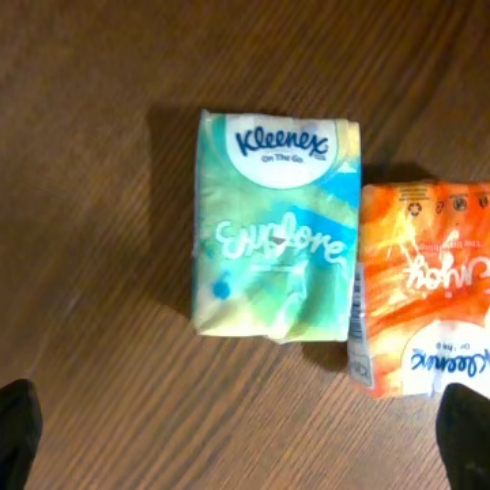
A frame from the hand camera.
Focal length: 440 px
### From the fingertips, how far forward (along the gripper axis) is the green Kleenex pack at <275, 225>?
Approximately 5.8 centimeters.

### What's the approach-axis offset to the orange pack at <433, 286> from the fingertips?
Approximately 5.7 centimeters.

### How big is the sideways gap from the hand to the orange pack at <433, 286>, and which way?
Right by 6.6 centimeters.

